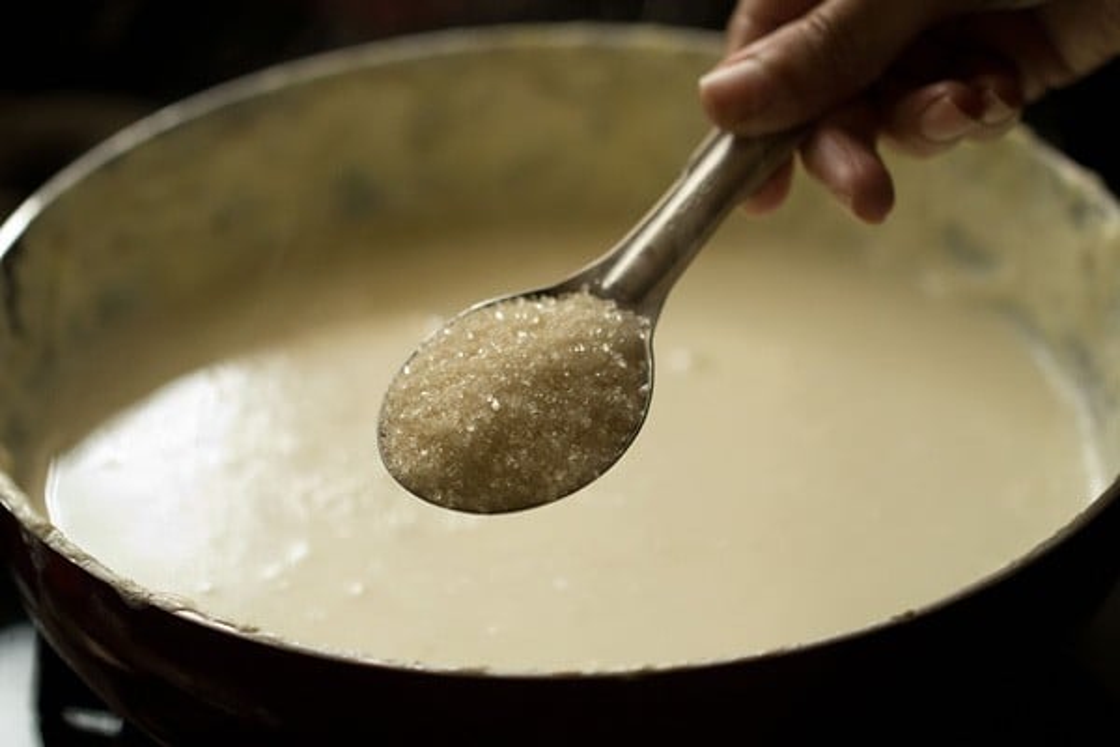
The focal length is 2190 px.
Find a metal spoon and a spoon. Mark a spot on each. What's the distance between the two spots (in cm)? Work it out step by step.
Metal spoon: pixel (630, 292), depth: about 34.3 cm
Spoon: pixel (560, 355), depth: about 32.4 cm
Difference in the image plane: about 1.5 cm
Depth difference = 34.3 - 32.4 = 1.9 cm
Total distance = sqrt(difference in the image plane^2 + depth difference^2) = sqrt(1.5^2 + 1.9^2) = 2.4 cm
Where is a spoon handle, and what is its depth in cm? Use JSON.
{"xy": [686, 217], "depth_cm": 34.6}
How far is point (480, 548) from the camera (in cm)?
35.6
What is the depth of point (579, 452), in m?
0.32
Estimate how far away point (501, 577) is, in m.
0.35
